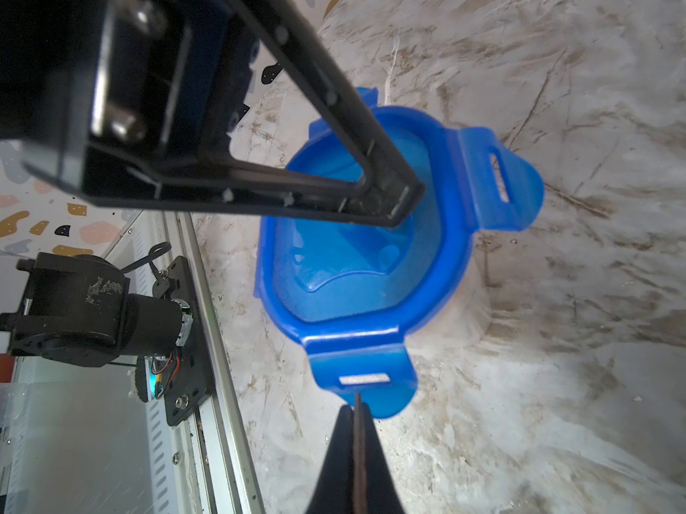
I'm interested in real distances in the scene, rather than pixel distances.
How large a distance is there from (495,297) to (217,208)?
19.0 centimetres

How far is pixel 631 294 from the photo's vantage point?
0.527 ft

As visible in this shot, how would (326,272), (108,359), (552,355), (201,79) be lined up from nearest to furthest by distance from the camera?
1. (201,79)
2. (326,272)
3. (552,355)
4. (108,359)

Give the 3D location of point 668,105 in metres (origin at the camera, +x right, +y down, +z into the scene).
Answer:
(0.210, -0.091, 0.176)

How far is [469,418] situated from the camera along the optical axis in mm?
186

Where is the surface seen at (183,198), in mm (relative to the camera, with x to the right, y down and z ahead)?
(-37, -13, 69)

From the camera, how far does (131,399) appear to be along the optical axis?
0.391m

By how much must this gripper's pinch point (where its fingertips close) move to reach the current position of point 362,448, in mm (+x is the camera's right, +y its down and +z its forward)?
(1, -5, -22)

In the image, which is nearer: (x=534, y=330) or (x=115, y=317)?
(x=534, y=330)

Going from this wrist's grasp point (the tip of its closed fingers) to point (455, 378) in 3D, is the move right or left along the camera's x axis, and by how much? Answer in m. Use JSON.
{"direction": "right", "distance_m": 0.074}

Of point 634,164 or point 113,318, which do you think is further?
point 113,318

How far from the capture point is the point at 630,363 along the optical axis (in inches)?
6.02

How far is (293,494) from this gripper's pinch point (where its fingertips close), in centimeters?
19.5

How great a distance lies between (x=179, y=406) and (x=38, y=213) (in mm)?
445

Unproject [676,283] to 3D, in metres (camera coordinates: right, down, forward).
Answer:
(0.185, 0.014, 0.152)

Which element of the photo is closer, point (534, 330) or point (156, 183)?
point (156, 183)

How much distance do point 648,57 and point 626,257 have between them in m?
0.138

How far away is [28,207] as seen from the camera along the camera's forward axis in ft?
1.623

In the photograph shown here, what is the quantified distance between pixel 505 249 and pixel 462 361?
0.265ft

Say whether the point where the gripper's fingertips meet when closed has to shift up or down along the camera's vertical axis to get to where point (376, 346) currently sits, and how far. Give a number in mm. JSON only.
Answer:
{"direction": "up", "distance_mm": 24}

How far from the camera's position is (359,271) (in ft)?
0.318

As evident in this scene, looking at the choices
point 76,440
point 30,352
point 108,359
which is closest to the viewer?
point 30,352

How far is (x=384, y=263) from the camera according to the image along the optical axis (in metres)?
0.093

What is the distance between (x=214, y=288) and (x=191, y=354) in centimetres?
7.5

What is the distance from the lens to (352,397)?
0.103 meters

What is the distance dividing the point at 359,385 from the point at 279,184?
67 mm

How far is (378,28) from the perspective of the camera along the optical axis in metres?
0.354
